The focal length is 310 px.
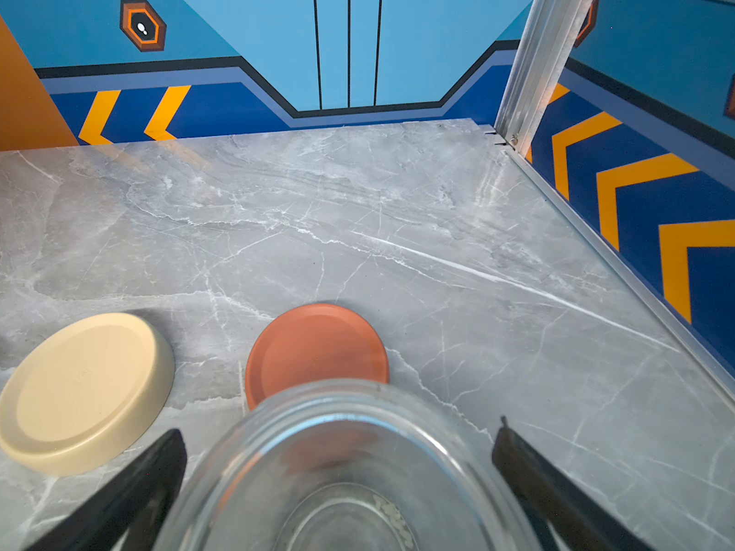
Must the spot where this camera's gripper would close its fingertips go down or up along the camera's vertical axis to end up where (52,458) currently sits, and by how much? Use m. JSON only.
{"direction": "down", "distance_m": 0.035}

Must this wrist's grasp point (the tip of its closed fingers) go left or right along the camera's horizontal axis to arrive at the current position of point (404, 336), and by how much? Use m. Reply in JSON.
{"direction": "right", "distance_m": 0.032}

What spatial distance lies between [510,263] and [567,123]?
230 mm

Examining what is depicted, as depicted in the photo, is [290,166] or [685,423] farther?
[290,166]

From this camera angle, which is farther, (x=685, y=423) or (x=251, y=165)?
(x=251, y=165)

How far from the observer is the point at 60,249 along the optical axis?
0.24 m

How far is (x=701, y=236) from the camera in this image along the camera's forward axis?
271 mm

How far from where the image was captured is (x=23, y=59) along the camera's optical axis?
1.008 feet

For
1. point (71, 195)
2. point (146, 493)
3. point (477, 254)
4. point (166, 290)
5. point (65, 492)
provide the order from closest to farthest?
point (146, 493) → point (65, 492) → point (166, 290) → point (477, 254) → point (71, 195)

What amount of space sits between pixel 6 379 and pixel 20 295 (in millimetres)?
72

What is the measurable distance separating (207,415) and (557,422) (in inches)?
7.81

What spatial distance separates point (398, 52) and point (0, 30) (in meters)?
0.44

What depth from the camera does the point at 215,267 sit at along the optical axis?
242 mm

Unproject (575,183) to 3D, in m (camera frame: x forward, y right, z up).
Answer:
(0.378, 0.237, 0.099)

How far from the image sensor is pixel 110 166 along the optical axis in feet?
1.08

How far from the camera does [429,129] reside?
1.359 ft

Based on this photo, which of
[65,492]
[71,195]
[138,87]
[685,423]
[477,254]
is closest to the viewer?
[65,492]

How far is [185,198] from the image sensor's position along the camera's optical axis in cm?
29.7

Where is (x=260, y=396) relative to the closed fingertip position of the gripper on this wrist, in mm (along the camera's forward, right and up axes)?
(67, -49, -12)

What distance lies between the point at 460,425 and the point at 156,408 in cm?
17.3

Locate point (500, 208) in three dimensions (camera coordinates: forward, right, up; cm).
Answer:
(30.9, 12.6, 6.1)

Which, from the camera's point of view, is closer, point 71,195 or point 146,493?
point 146,493

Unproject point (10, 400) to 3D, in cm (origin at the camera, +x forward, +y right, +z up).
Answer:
(14.9, -19.2, -6.3)

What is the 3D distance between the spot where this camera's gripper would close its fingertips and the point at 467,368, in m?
0.13

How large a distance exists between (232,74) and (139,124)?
0.14 metres

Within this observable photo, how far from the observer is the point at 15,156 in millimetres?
335

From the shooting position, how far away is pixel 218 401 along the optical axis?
0.18 metres
